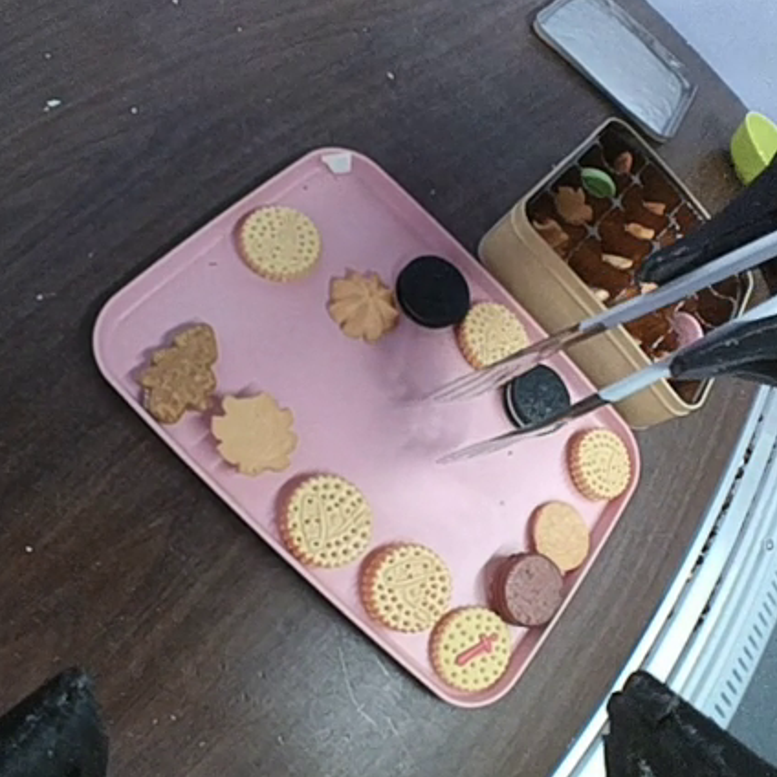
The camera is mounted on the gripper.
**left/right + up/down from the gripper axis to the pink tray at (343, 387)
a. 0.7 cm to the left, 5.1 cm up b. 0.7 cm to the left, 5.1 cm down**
b

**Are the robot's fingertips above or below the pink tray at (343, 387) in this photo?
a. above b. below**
b

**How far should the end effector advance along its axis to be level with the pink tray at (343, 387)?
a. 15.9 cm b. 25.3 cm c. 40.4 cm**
b

